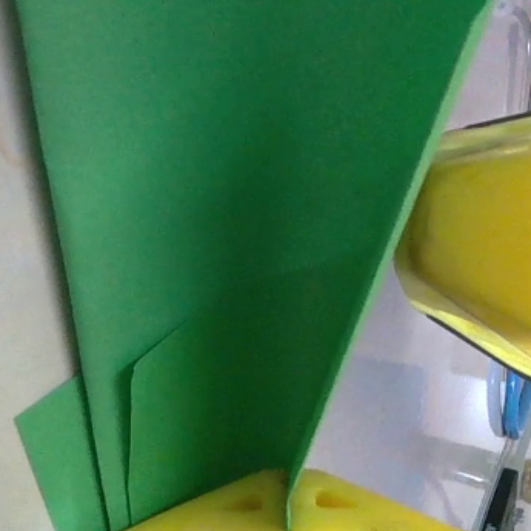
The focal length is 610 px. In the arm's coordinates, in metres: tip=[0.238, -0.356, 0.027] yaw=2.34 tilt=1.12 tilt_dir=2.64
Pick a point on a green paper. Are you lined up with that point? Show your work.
Green paper: pixel (54, 427)
Spot straight below the gripper: (225, 484)
Gap right in the image ≈ -0.033 m
Gap up in the image ≈ 0.024 m
Image right, in the arm's axes = (cos(yaw), sin(yaw)) = (cos(2.34), sin(2.34)) = (-0.696, 0.718)
Image up, in the arm's axes = (-sin(yaw), cos(yaw)) = (-0.718, -0.696)
Move = gap right · image right + gap up · image up = -0.033 · (-0.696, 0.718) + 0.024 · (-0.718, -0.696) = (0.006, -0.040) m
Target = tip + move = (0.238, -0.356) + (0.006, -0.040) = (0.244, -0.396) m
Distance to move = √(0.006² + (-0.040)²) = 0.040 m
Lined up (within 0.02 m)? 0.040 ≥ 0.02, so no
